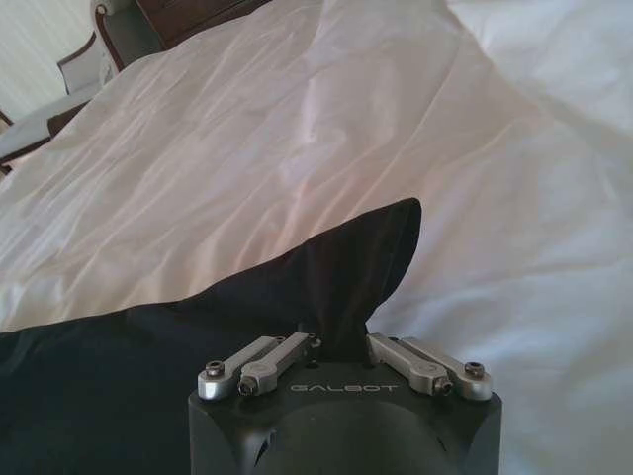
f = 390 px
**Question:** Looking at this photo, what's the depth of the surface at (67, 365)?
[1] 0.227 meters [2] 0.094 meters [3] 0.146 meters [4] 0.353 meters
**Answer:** 4

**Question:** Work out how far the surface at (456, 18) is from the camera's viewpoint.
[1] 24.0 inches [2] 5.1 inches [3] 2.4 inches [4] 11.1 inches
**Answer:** 1

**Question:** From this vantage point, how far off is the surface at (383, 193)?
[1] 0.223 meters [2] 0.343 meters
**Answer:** 2

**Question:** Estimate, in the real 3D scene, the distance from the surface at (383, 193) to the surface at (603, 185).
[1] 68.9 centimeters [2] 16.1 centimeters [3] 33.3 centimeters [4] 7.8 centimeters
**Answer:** 2

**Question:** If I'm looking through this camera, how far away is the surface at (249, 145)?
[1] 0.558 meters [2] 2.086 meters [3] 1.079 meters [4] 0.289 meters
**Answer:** 1

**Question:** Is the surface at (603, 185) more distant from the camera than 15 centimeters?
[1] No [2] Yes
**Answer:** 2

